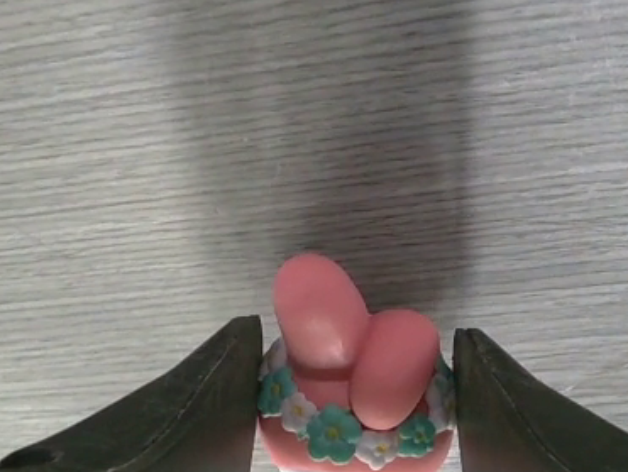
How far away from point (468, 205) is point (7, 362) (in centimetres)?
13.1

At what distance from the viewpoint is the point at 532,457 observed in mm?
73

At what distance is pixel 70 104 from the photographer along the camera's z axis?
14.3cm

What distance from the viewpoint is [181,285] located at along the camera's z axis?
6.48 inches

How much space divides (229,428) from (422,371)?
38 mm

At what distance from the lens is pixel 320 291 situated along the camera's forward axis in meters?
0.12

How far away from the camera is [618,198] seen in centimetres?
13.8

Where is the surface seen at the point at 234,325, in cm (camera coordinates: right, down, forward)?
(-1.6, 1.9, 13.9)

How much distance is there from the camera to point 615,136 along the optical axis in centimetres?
13.1

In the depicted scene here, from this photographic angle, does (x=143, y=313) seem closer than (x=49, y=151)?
No

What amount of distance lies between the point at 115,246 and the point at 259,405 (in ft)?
0.18

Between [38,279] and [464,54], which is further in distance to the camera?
[38,279]

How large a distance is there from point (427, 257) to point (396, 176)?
0.02m

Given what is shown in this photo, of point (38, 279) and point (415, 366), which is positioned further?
point (38, 279)

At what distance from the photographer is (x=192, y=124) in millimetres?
142

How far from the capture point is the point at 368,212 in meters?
0.15

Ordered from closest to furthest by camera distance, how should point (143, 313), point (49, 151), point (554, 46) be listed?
point (554, 46) < point (49, 151) < point (143, 313)

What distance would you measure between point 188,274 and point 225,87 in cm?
4.9

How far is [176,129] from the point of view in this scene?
14.3 cm

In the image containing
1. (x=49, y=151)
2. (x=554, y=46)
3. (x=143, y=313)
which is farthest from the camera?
(x=143, y=313)

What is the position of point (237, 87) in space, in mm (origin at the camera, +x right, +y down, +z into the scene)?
(-15, -30, 137)

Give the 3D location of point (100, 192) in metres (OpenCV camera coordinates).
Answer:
(-0.048, -0.010, 0.154)

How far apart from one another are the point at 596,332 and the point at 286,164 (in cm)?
8.6
